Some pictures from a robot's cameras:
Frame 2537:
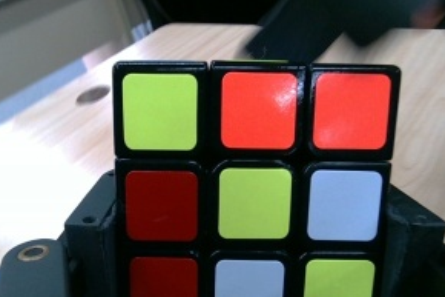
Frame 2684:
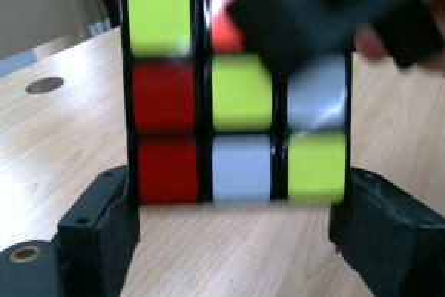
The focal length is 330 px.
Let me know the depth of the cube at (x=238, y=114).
Approx. 9.3 centimeters.
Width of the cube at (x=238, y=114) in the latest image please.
Approx. 1.7 centimeters.
